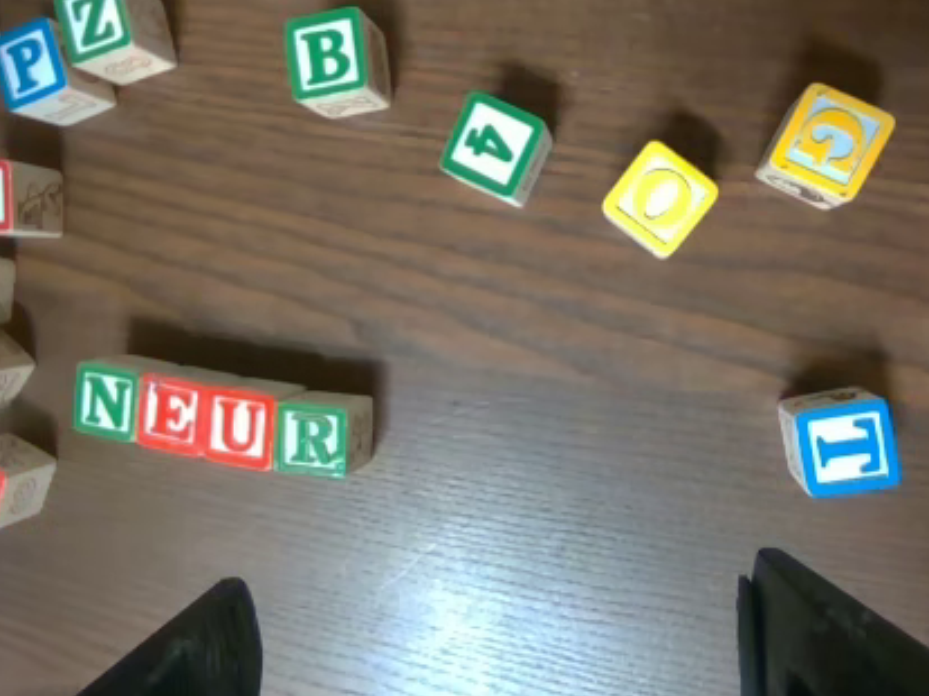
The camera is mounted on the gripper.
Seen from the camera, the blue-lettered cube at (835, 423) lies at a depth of 24.5 cm.
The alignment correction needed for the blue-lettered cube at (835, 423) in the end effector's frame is 11.8 cm to the right and 5.0 cm down.
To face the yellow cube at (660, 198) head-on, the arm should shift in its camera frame up.
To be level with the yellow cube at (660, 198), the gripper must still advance 17.9 cm.
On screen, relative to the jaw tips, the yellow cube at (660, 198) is higher.
